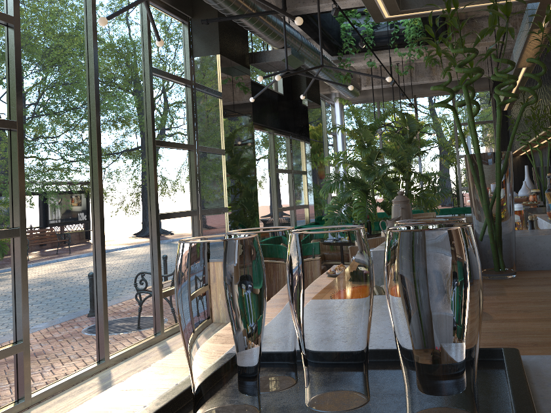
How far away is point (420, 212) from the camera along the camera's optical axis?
1445 cm

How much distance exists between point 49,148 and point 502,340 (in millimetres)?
4463

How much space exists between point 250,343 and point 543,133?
24.6 ft

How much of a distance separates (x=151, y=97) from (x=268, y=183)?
3896 millimetres

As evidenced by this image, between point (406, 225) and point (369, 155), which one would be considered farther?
point (369, 155)

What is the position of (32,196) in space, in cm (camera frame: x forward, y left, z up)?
(490, 191, 9)

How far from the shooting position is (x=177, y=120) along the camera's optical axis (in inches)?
282

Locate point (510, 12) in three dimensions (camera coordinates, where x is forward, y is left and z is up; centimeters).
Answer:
(215, -92, 76)

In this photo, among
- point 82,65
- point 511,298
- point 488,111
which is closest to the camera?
point 511,298

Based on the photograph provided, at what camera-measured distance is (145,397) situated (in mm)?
1302

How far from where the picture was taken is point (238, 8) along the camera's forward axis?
6.35 metres

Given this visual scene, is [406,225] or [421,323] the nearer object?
[421,323]

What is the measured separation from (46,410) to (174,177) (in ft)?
10.0

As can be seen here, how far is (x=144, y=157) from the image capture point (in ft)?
21.2

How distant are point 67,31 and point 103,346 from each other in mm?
2848

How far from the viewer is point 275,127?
10126 mm

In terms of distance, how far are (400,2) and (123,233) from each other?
4126mm

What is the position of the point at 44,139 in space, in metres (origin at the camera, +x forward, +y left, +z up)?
(5.04, 1.89, 0.56)

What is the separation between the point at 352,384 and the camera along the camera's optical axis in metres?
0.68

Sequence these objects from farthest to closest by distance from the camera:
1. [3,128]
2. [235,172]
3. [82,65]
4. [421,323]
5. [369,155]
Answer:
1. [369,155]
2. [235,172]
3. [82,65]
4. [3,128]
5. [421,323]

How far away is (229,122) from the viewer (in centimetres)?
754

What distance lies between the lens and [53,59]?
5157mm

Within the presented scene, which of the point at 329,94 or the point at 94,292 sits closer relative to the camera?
the point at 94,292
